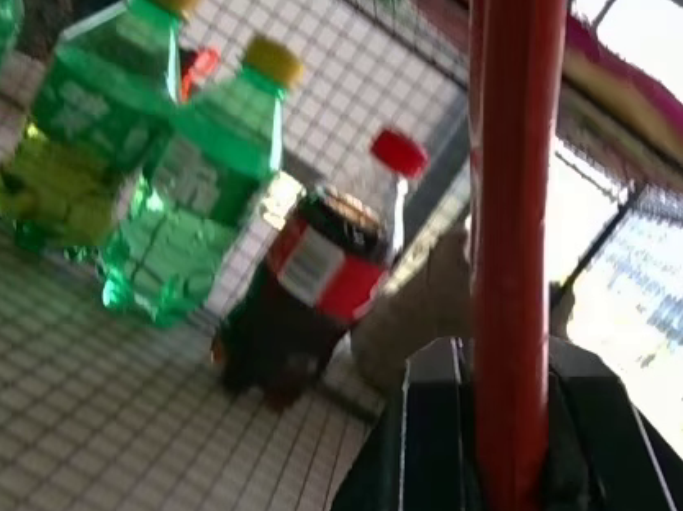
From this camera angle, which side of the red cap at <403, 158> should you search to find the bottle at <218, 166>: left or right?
left
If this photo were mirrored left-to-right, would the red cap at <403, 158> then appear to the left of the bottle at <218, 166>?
yes
